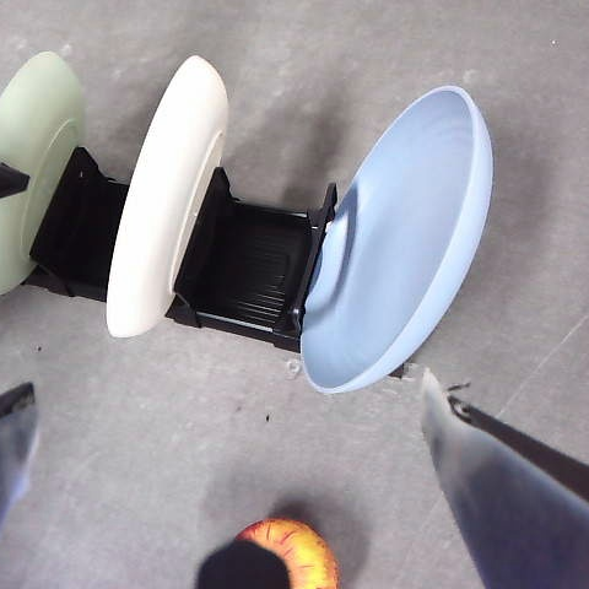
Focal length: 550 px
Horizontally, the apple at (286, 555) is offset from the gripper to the right.
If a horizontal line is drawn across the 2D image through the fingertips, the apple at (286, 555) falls below it.
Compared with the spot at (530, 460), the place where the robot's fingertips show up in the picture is higher.
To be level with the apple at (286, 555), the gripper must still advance 13.7 cm.
